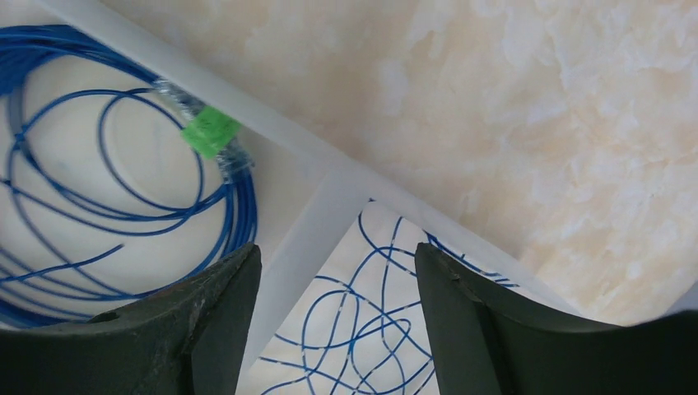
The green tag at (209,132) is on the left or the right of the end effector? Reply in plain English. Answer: To center on the green tag at (209,132), the arm must translate left.
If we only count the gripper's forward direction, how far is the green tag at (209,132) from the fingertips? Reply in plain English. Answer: The axial distance from the jaws to the green tag at (209,132) is 3.2 cm.
